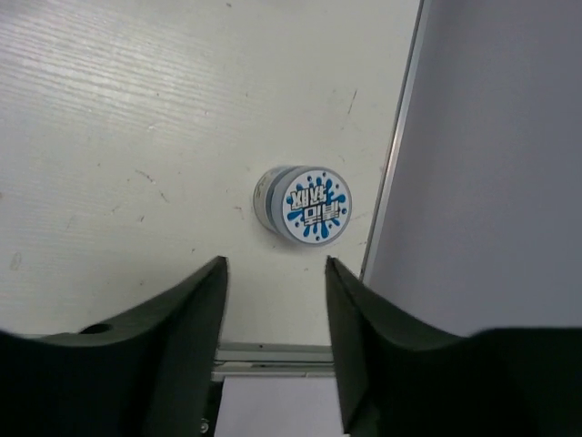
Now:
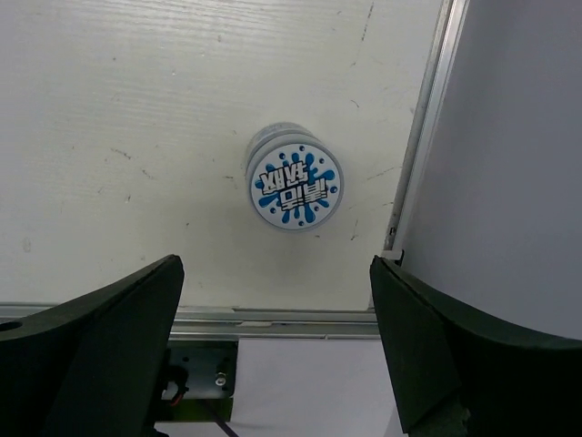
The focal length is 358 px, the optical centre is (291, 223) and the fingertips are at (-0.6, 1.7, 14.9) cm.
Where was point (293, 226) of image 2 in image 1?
[311, 240]
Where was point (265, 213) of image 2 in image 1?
[290, 226]
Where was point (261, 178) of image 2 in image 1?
[291, 195]
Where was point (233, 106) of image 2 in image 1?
[250, 147]
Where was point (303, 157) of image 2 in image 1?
[324, 181]
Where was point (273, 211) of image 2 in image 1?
[297, 225]
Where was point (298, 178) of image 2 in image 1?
[319, 198]
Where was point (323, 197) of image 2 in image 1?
[336, 216]
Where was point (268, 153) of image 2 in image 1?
[299, 175]
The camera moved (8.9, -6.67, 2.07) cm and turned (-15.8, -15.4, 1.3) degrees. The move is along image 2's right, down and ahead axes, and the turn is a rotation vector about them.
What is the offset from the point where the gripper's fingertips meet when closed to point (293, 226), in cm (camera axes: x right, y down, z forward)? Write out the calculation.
Match in image 1: (311, 240)
Lens distortion: small
Corrected for the turn = (311, 240) rotated by (15.8, 15.4, -1.3) degrees = (413, 136)
Shift in x = 413 − 293 = 120 px
Pixels from centre = 413 − 291 = 122 px
Depth = (focal length × move right − pixels from centre × move ahead) / shift = (358 × 8.9 − 122 × 2.07) / 120 = (3186.2 − 252.54) / 120 = 2933.66 / 120 = 24.4 cm
Right of the camera = (x − centre x) × depth / focal length = (293 − 291) × 24.4 / 358 = 0.1 cm
Down from the camera = (y − centre y) × depth / focal length = (226 − 223) × 24.4 / 358 = 0.2 cm
Offset = (right, down, depth) − fingertips = (0.1, 0.2, 24.4) − (-0.6, 1.7, 14.9) = (0.7, -1.5, 9.5) cm
Between the fingers? no
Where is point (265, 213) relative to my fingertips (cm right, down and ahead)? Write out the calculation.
Match in image 1: (290, 226)
Lens distortion: small
Corrected for the turn = (290, 226) rotated by (15.8, 15.4, -1.3) degrees = (390, 121)
Shift in x = 390 − 265 = 125 px
Pixels from centre = 390 − 291 = 99 px
Depth = (focal length × move right − pixels from centre × move ahead) / shift = (358 × 8.9 − 99 × 2.07) / 125 = (3186.2 − 204.93) / 125 = 2981.27 / 125 = 23.9 cm
Right of the camera = (x − centre x) × depth / focal length = (265 − 291) × 23.9 / 358 = -1.7 cm
Down from the camera = (y − centre y) × depth / focal length = (213 − 223) × 23.9 / 358 = -0.7 cm
Offset = (right, down, depth) − fingertips = (-1.7, -0.7, 23.9) − (-0.6, 1.7, 14.9) = (-1.1, -2.4, 9.0) cm
Between the fingers? no
